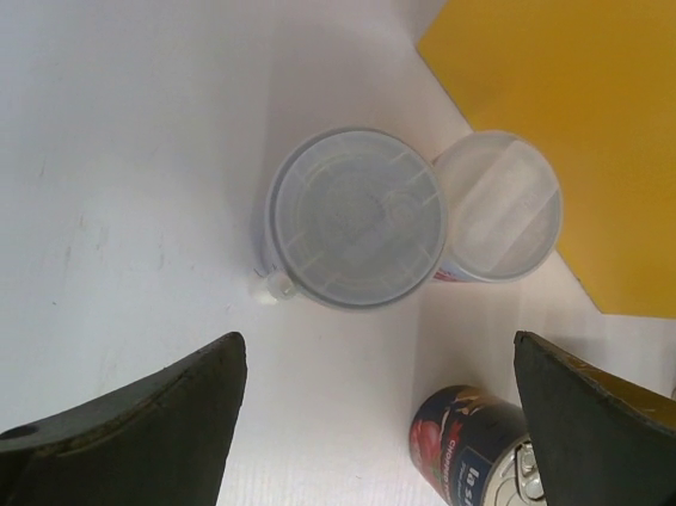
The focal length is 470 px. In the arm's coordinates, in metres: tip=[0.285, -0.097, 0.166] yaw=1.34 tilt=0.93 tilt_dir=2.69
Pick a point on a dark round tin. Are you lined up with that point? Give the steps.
Dark round tin: pixel (496, 477)
Going straight down, the gripper lands at: (314, 321)
Offset right in the picture ≈ 0.072 m
Offset up in the picture ≈ -0.070 m
Picture right, in the arm's axes = (cos(yaw), sin(yaw)) = (cos(1.34), sin(1.34)) = (0.229, 0.973)
Picture up, in the arm's axes = (-sin(yaw), cos(yaw)) = (-0.973, 0.229)
Move = offset right × picture right + offset up × picture up = 0.072 × (0.229, 0.973) + (-0.070) × (-0.973, 0.229) = (0.085, 0.054) m
Goal = tip + move = (0.285, -0.097) + (0.085, 0.054) = (0.370, -0.043) m
Length of the move = √(0.085² + 0.054²) = 0.101 m
Lined up (within 0.02 m)? 0.101 ≥ 0.02, so no
